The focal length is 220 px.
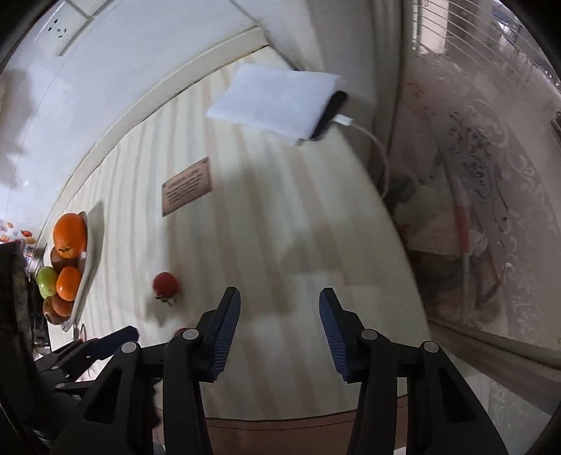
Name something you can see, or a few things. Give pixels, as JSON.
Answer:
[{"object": "white cable", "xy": [343, 120]}, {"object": "green apple", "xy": [46, 281]}]

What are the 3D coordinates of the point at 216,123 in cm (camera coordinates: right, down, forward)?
(-8.0, -14.6, 24.1)

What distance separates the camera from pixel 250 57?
26.8 centimetres

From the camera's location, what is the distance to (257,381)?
155 mm

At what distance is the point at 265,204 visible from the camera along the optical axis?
0.625ft

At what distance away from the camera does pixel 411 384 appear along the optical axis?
53mm

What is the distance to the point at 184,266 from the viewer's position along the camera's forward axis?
20.2cm

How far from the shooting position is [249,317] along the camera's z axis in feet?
0.56

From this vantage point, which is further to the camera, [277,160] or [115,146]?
[115,146]

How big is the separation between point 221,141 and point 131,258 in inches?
7.33

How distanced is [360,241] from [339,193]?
0.04m

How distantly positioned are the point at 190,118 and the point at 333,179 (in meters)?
0.23

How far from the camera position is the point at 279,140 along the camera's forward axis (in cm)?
20.4

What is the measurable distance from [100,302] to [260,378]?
281mm

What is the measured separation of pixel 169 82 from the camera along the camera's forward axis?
10.71 inches

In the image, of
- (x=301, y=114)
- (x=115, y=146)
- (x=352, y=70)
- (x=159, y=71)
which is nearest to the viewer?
(x=301, y=114)

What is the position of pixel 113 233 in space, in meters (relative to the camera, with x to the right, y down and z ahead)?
(-0.254, -0.006, 0.262)
